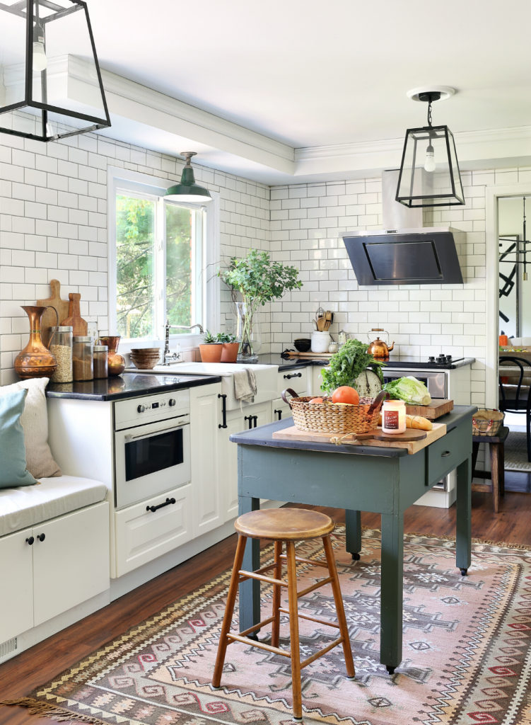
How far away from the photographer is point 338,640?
8.11 ft

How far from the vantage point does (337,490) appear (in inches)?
101

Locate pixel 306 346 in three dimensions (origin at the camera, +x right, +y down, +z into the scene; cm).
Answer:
(35, -14, 585)

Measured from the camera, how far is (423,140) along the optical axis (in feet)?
13.6

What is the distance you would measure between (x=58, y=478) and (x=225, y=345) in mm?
2005

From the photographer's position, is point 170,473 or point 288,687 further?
point 170,473

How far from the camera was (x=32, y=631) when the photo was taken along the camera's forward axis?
280 centimetres

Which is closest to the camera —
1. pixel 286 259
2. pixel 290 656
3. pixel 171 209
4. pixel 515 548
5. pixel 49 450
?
pixel 290 656

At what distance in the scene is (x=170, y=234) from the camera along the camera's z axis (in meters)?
4.99

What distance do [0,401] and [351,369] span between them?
154cm

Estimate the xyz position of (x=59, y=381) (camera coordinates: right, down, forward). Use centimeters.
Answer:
(-109, 10, 359)

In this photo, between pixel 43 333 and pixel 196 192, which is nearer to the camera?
pixel 43 333

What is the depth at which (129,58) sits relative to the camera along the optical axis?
354cm

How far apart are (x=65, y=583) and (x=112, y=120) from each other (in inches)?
98.9

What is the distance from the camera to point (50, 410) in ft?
11.0

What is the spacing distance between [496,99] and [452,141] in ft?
1.51

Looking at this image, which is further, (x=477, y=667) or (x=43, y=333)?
(x=43, y=333)

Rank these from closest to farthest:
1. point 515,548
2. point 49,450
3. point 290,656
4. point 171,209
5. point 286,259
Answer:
point 290,656
point 49,450
point 515,548
point 171,209
point 286,259

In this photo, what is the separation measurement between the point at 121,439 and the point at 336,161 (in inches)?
131

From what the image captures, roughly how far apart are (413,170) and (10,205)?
7.65 ft

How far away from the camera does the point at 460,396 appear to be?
5266mm

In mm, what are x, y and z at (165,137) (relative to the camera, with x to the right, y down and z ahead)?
(-632, -1423, 4293)

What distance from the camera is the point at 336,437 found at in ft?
8.29
